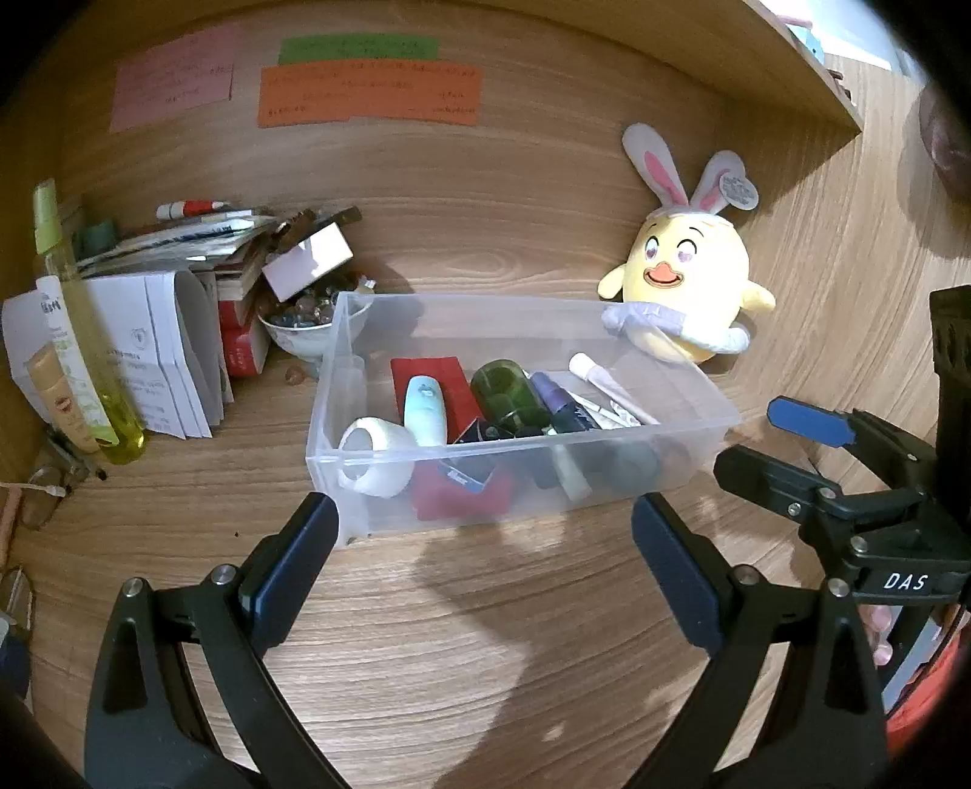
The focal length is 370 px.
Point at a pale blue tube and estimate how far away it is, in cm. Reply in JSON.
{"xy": [426, 413], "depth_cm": 21.3}
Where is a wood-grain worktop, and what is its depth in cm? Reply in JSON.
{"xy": [460, 636], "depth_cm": 15.8}
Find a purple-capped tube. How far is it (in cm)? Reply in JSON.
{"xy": [560, 405], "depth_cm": 25.6}
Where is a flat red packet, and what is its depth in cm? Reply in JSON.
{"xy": [452, 389], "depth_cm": 26.4}
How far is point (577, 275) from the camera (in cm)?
43.7
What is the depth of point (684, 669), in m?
0.142
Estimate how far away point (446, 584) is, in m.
0.181
